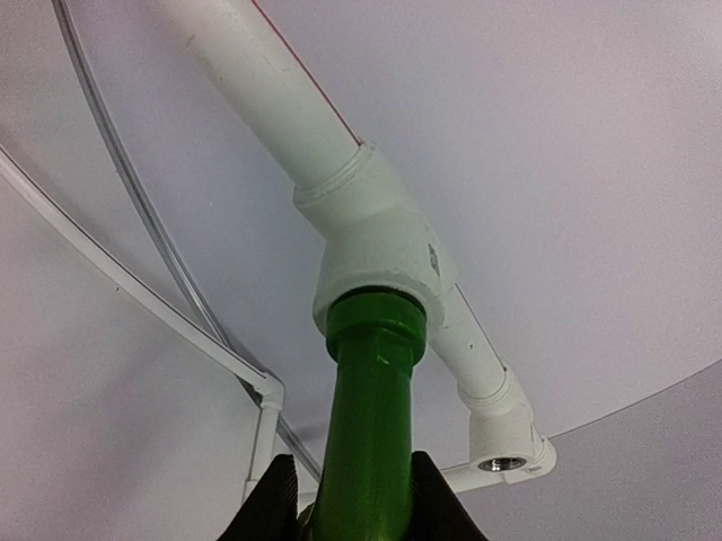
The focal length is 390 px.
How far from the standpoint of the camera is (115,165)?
0.494 meters

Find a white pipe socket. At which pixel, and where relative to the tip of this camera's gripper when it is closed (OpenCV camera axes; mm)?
(378,254), offset (5, -56, 13)

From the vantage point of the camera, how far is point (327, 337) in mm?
102

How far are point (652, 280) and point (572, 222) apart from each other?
0.140 metres

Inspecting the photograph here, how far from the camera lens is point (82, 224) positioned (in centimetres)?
41.1

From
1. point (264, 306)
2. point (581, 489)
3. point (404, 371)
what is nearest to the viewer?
point (404, 371)

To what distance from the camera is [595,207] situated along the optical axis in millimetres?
390

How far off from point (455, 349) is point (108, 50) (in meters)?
0.684

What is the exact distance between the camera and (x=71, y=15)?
0.474 meters

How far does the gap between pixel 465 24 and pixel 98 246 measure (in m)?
0.507

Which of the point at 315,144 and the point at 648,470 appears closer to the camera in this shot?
the point at 315,144

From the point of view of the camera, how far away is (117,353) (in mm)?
393

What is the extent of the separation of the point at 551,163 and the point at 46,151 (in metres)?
0.628

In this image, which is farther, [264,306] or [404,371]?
[264,306]

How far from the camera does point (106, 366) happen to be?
0.372 meters

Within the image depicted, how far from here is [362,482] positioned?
70mm

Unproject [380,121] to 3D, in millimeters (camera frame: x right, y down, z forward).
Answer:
(32, -174, 429)

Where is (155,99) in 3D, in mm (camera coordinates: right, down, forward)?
(-297, -257, 494)

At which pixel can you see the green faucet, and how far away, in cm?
[367,428], 7.9 cm
